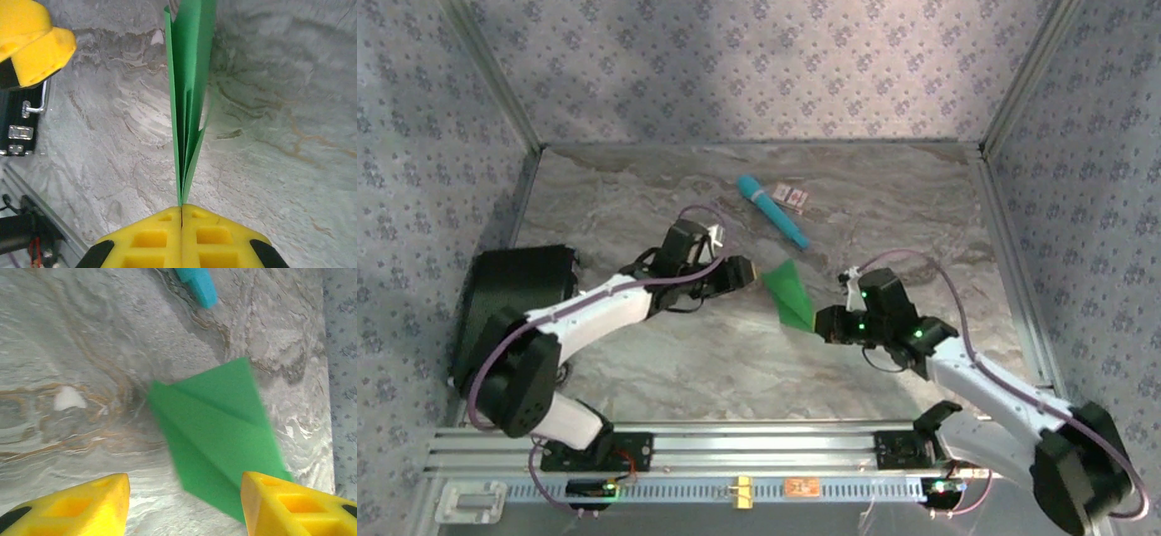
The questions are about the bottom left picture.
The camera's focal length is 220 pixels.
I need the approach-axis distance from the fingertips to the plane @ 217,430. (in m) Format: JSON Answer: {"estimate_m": 0.074}
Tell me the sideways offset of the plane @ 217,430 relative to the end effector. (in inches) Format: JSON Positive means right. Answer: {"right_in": 1.0}
